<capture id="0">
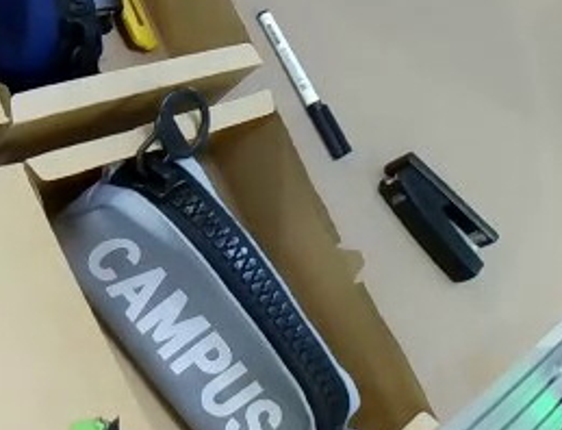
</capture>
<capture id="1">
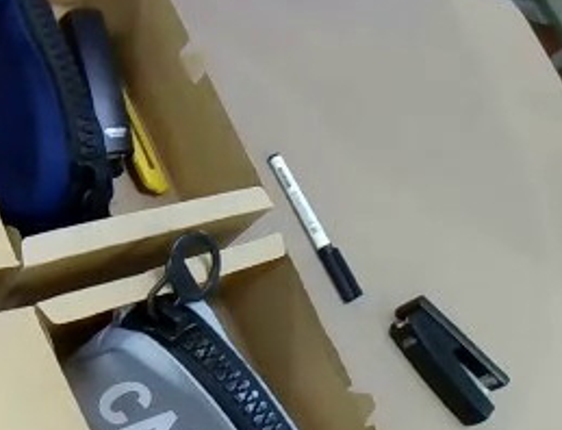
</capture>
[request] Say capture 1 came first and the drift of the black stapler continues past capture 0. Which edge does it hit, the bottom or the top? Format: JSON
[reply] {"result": "the top"}
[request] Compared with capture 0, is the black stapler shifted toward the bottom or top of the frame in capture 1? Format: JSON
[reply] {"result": "bottom"}
